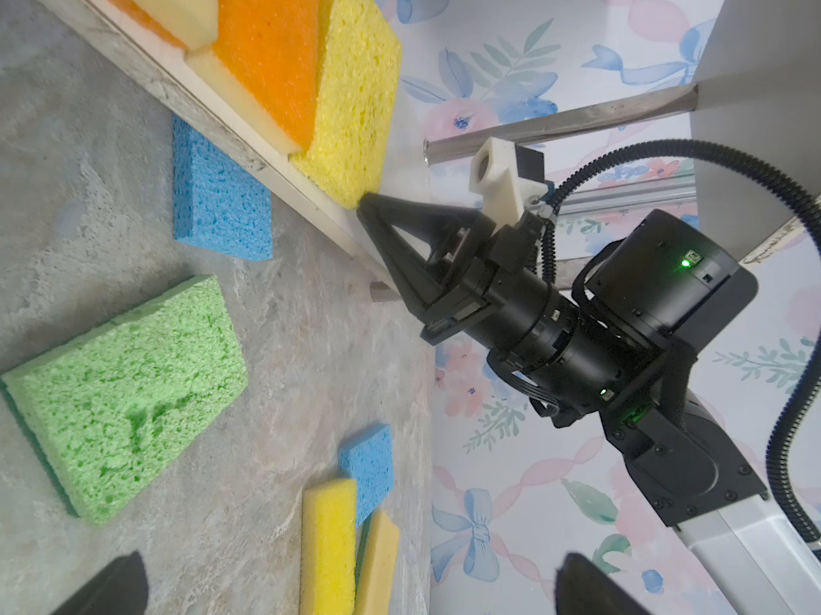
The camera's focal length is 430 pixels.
From the end effector fingertips to the green sponge at (126, 389) it is 15 cm.
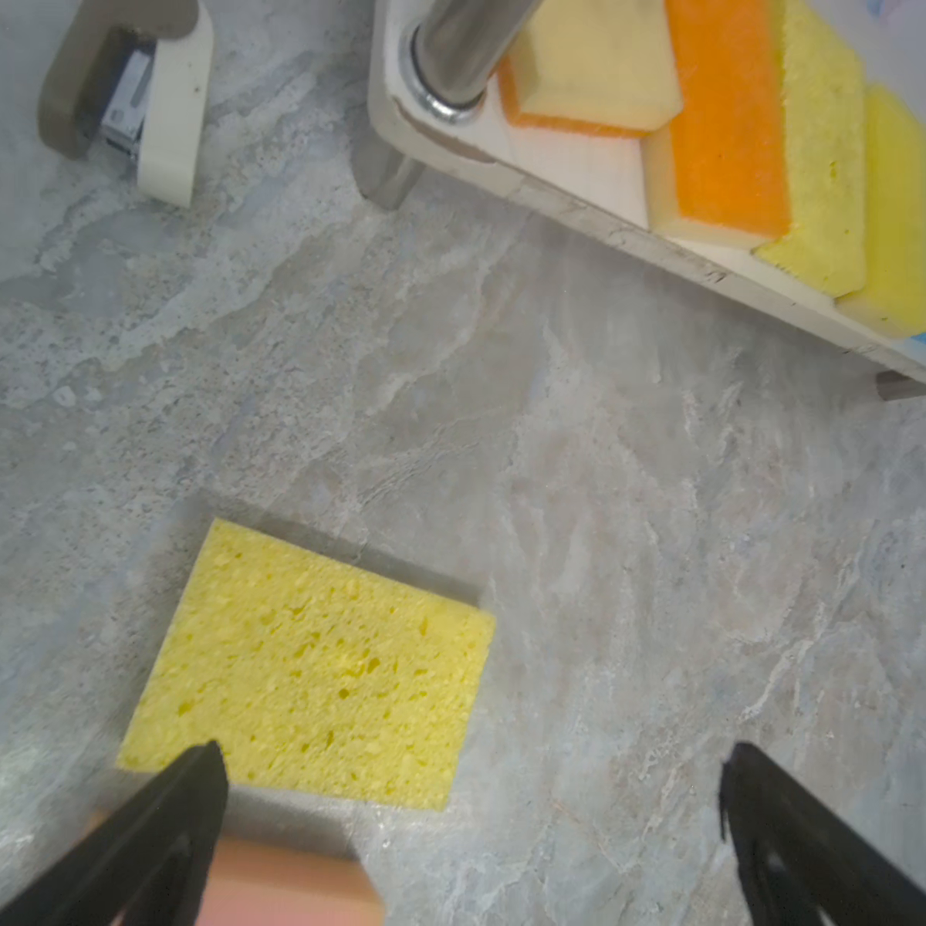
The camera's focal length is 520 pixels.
From the end effector fingertips to the small stapler at (145, 105) it is 20 cm.
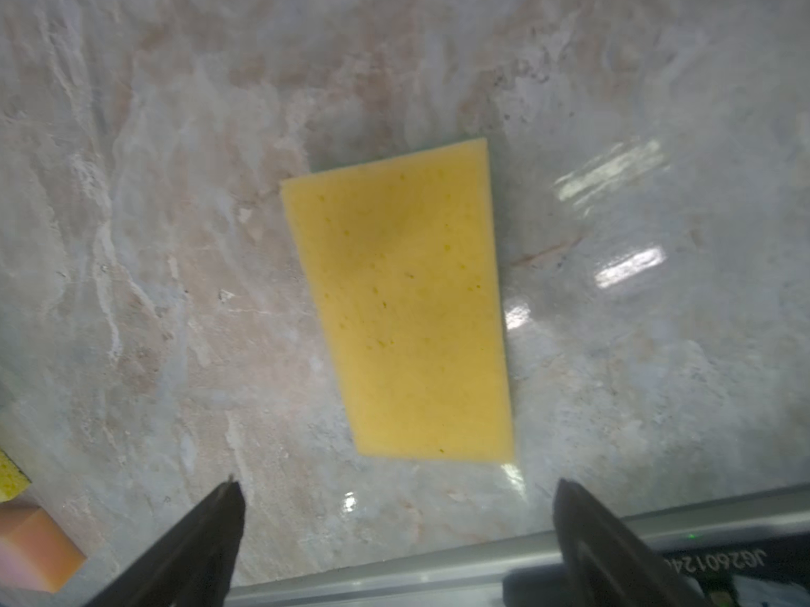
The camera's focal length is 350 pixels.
From the end effector fingertips to the yellow sponge at (400, 312) it is 6 cm.
